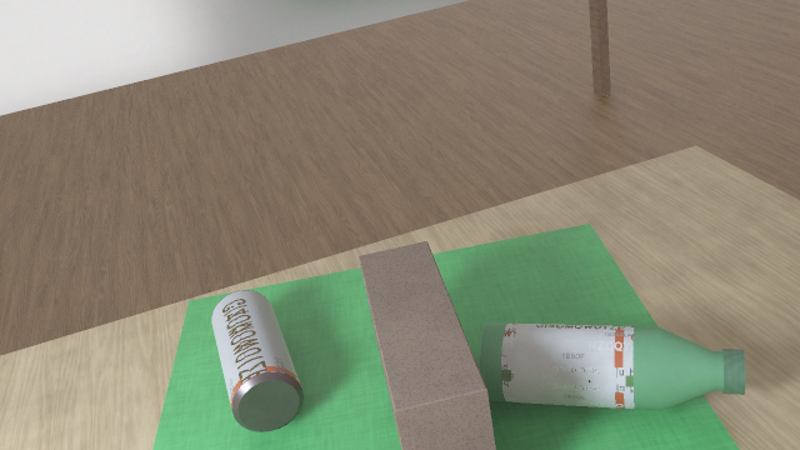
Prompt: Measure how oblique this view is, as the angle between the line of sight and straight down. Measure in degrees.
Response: Approximately 62°.

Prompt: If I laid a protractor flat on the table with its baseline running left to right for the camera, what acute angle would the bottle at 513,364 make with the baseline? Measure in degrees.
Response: Approximately 15°.

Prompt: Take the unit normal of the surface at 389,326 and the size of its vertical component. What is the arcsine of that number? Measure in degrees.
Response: Approximately 90°.

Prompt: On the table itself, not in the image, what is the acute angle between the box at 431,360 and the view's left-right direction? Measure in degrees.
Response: Approximately 81°.

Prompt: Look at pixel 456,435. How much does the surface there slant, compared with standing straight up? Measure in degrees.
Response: Approximately 0°.

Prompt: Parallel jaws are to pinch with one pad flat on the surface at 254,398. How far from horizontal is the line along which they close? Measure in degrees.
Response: Approximately 0°.

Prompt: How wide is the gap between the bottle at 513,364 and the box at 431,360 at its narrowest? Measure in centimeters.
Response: Approximately 0.9 centimetres.

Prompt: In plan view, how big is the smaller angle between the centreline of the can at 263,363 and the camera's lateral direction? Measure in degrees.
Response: Approximately 71°.

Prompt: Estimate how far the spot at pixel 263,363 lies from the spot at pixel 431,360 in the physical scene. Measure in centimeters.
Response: Approximately 15.6 centimetres.

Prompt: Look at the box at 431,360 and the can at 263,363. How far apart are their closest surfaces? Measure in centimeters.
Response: Approximately 6.2 centimetres.

